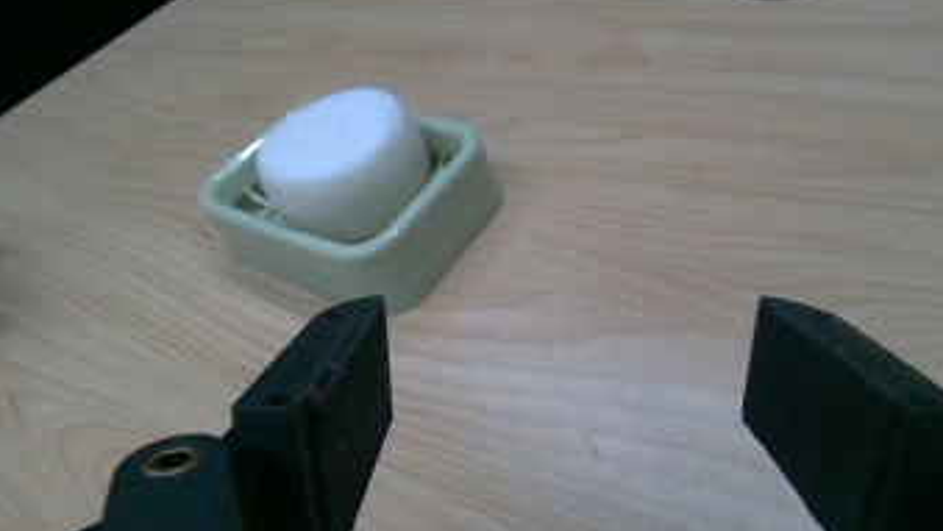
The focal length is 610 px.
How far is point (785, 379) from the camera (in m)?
0.093
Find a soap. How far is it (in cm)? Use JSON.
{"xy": [346, 159], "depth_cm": 22.3}
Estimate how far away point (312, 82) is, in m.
0.390
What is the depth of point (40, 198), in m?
0.380
